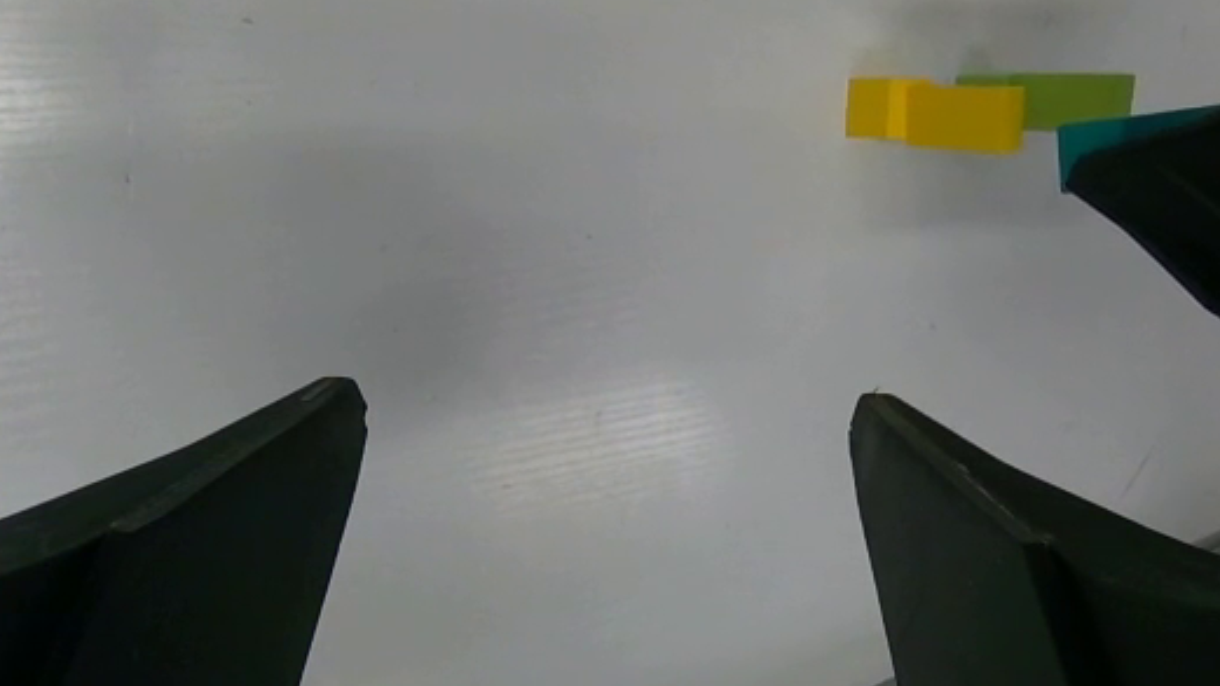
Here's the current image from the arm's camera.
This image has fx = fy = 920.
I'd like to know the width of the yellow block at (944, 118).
2.3cm
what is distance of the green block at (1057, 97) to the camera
39.5cm
